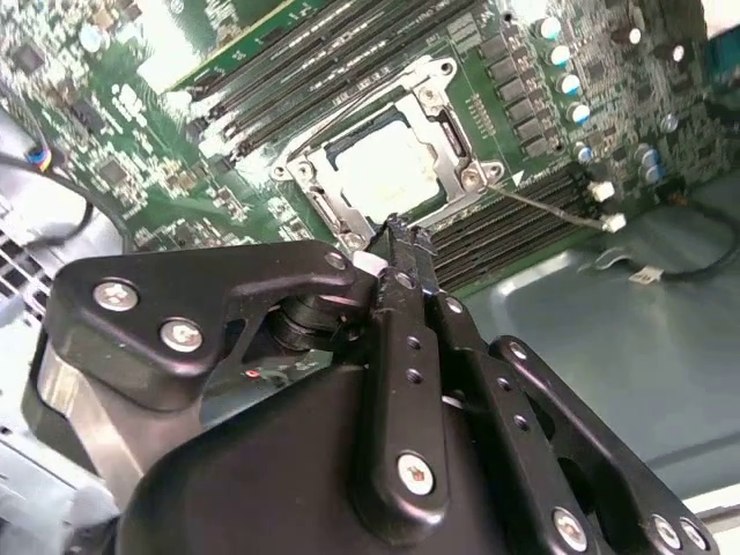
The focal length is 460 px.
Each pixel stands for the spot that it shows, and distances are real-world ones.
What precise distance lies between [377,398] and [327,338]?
0.039 m

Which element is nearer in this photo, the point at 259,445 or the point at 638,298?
the point at 259,445

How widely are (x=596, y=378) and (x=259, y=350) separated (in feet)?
0.496

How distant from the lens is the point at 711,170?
23.1 cm

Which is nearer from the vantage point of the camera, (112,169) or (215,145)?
(215,145)

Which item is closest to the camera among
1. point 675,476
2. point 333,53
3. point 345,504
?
point 345,504

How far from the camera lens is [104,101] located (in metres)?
0.215

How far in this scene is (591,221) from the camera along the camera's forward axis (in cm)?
23.9

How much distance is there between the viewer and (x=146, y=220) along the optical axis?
0.247 m

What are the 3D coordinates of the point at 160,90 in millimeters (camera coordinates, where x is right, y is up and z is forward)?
(-97, 86, 213)

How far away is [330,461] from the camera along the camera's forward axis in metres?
0.066

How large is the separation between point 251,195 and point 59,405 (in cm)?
18.0

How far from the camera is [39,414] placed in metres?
0.074

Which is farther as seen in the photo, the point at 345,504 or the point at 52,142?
the point at 52,142

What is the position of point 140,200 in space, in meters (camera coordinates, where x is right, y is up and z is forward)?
(-0.120, 0.040, 0.242)

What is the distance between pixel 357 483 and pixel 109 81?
0.734ft

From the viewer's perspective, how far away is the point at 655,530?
3.03 inches

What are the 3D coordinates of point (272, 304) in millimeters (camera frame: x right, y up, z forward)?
(-20, -6, 96)

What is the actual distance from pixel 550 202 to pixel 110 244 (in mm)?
252

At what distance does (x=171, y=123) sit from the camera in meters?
0.221

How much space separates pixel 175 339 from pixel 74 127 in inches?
8.20

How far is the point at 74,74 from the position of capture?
0.686ft

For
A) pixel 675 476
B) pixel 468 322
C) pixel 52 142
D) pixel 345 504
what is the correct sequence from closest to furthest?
1. pixel 345 504
2. pixel 468 322
3. pixel 675 476
4. pixel 52 142
